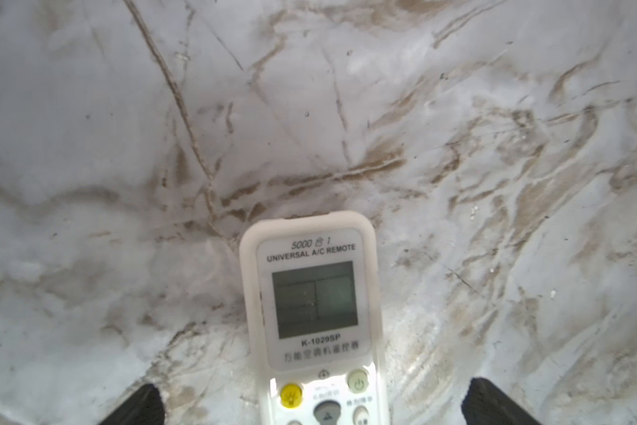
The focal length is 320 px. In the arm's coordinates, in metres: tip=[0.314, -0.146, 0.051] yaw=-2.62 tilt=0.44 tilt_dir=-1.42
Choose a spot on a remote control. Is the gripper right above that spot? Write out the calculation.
Remote control: pixel (309, 301)
Going straight down, the gripper lands at: (298, 367)
Offset right in the picture ≈ 0.004 m
Offset up in the picture ≈ 0.022 m
Picture right, in the arm's axes = (cos(yaw), sin(yaw)) = (cos(-2.62), sin(-2.62)) = (-0.867, -0.498)
Picture up, in the arm's axes = (-sin(yaw), cos(yaw)) = (0.498, -0.867)
Move = offset right · picture right + offset up · picture up = 0.004 · (-0.867, -0.498) + 0.022 · (0.498, -0.867) = (0.007, -0.021) m
Goal = tip + move = (0.314, -0.146) + (0.007, -0.021) = (0.321, -0.167) m
Length of the move = √(0.007² + (-0.021)²) = 0.022 m
Lined up (within 0.02 m)? 0.022 ≥ 0.02, so no
